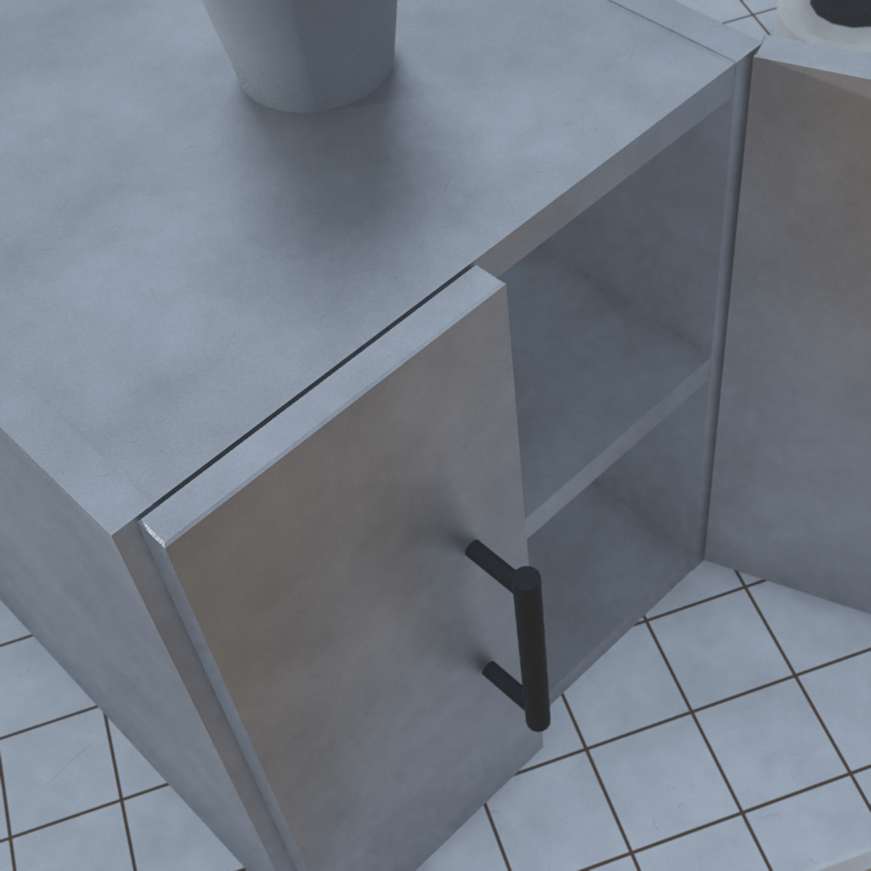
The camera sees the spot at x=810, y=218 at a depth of 567 millimetres.
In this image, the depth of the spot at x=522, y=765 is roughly 717 millimetres.
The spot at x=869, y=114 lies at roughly 517 millimetres from the camera.
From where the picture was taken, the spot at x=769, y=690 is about 736 millimetres away.
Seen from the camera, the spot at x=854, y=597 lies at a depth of 750 millimetres.
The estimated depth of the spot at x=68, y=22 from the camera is 576 millimetres.
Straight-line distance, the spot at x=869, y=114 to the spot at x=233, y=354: 253 millimetres.
